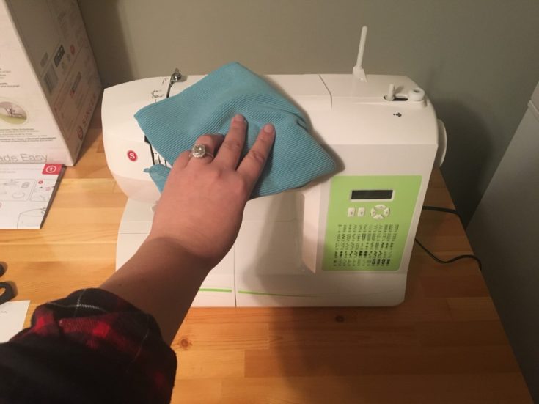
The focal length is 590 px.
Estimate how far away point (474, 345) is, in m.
0.734
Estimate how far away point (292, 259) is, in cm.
74.7
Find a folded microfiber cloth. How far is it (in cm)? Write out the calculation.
Location: (217, 117)
Endpoints: (147, 105), (333, 160)
Span in pixels = sqrt((333 - 147)^2 + (160 - 105)^2) = 194 px
True span: about 20.9 cm
Depth = focal length * true span / span in pixels = 590 * 20.9 / 194 = 63.6 cm
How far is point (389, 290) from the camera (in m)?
0.761
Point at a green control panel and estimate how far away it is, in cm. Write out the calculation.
Location: (369, 221)
Endpoints: (337, 270), (398, 175)
Span in pixels = sqrt((398 - 337)^2 + (270 - 175)^2) = 113 px
True span: about 13.4 cm
Depth = focal length * true span / span in pixels = 590 * 13.4 / 113 = 70.0 cm
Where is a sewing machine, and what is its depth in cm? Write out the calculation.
Location: (313, 215)
Endpoints: (119, 186), (424, 192)
Span in pixels = sqrt((424 - 119)^2 + (192 - 186)^2) = 305 px
True span: about 36.3 cm
Depth = focal length * true span / span in pixels = 590 * 36.3 / 305 = 70.2 cm
